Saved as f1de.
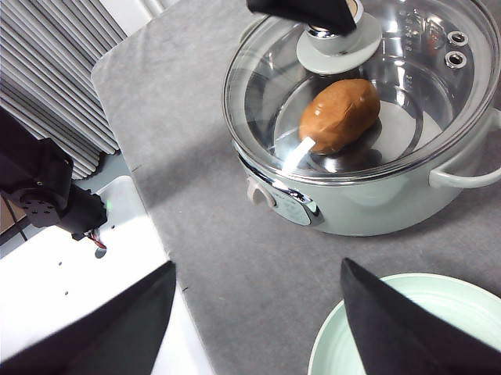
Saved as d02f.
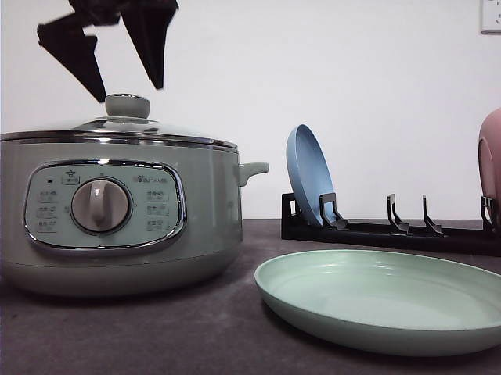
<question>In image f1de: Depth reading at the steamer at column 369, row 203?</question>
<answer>About 29.5 cm</answer>
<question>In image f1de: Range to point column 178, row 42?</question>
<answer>About 66.6 cm</answer>
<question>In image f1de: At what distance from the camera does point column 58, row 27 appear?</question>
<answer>About 124.6 cm</answer>
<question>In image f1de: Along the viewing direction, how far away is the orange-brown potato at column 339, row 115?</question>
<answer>About 34.3 cm</answer>
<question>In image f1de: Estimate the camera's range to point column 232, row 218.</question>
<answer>About 45.1 cm</answer>
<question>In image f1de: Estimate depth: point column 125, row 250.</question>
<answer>About 48.3 cm</answer>
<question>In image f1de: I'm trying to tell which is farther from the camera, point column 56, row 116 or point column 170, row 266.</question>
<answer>Point column 56, row 116</answer>
